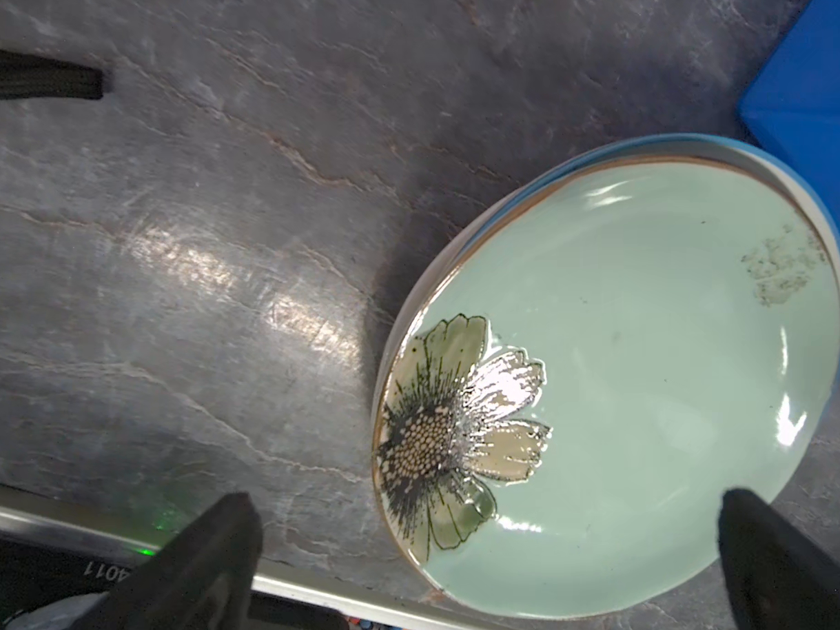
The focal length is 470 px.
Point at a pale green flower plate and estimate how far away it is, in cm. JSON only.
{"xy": [618, 342], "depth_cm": 19.7}
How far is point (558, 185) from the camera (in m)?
0.146
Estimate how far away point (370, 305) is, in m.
0.187
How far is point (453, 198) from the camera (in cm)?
18.5
